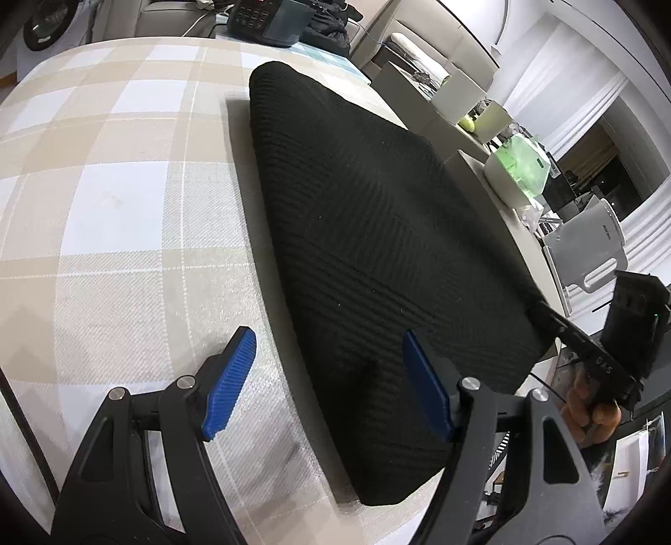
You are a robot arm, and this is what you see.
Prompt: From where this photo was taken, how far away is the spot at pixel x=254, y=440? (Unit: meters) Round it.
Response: about 0.11 m

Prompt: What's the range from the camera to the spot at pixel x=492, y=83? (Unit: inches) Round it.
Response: about 101 in

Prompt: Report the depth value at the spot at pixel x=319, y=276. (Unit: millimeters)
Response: about 144 mm

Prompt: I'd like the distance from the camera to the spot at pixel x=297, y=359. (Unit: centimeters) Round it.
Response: about 14 cm

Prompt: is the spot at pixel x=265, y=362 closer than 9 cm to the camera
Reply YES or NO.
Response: NO

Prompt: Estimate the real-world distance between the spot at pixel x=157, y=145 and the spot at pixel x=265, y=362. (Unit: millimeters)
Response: about 186 mm

